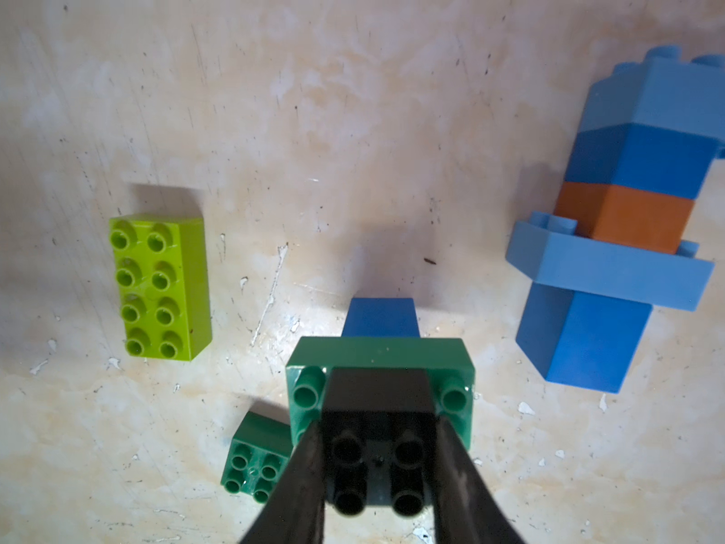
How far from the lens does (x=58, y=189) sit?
156mm

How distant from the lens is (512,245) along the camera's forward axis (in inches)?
5.55

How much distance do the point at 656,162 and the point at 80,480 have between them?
343 mm

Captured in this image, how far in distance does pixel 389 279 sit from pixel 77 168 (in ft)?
0.527

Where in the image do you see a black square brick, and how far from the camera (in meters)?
(376, 424), 0.085 meters

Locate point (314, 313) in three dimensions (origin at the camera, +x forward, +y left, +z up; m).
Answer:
(0.163, 0.025, -0.020)

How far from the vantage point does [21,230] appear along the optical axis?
0.538 ft

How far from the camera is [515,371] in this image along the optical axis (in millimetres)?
162

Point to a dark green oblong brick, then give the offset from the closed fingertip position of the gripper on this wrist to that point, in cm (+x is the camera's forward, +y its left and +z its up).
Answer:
[379,357], offset (1.0, -0.1, 2.0)

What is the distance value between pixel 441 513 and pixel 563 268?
0.090 meters

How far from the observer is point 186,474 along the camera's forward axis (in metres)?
0.200

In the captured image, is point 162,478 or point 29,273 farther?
point 162,478

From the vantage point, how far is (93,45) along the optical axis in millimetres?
137

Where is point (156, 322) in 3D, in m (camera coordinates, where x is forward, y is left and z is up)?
(0.149, 0.097, -0.022)

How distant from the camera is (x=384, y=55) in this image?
0.128m

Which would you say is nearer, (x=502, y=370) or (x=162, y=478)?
(x=502, y=370)

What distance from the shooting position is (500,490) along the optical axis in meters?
0.183

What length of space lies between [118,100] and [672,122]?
0.736ft

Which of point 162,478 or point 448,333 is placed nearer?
point 448,333
